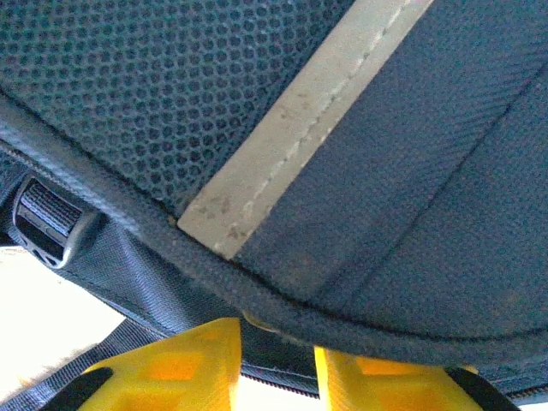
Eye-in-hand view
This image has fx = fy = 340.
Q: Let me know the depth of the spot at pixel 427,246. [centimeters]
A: 6.5 centimeters.
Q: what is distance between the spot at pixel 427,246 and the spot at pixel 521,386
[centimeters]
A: 8.0 centimeters.
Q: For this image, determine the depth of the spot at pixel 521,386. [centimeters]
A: 10.5 centimeters.
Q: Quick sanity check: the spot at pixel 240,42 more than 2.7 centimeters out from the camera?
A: Yep.
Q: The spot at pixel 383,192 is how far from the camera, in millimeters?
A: 65 millimeters.
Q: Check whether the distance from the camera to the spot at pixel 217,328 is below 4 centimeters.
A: Nope.
